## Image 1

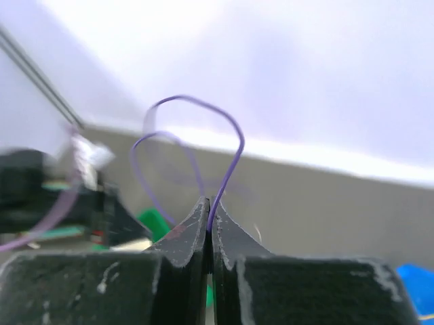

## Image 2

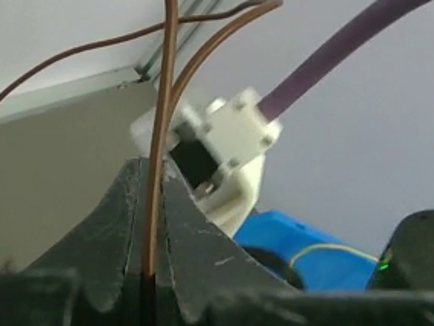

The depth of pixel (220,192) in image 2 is 7.9 inches.
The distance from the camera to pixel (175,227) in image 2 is 3.9 inches.
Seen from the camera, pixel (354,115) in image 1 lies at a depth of 21.4 inches.
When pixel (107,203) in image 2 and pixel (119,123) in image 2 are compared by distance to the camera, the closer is pixel (107,203) in image 2.
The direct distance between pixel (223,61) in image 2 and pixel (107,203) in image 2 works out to 26.4 inches.
